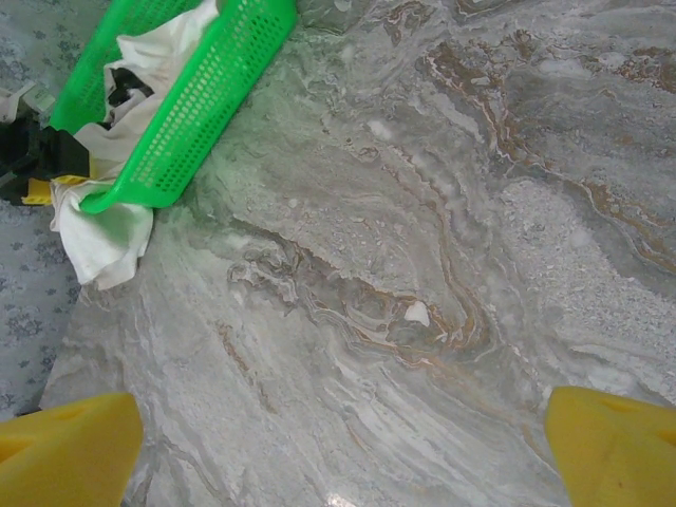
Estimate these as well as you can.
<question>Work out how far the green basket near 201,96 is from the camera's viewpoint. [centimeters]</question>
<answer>Depth: 44.9cm.</answer>
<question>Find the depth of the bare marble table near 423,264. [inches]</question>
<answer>Depth: 13.2in.</answer>
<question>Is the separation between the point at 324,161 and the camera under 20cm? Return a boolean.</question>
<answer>false</answer>
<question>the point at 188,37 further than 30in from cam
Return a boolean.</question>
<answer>false</answer>
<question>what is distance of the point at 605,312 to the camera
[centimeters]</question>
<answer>Roughly 26.1cm from the viewpoint.</answer>
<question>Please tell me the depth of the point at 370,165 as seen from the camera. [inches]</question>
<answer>15.3in, roughly.</answer>
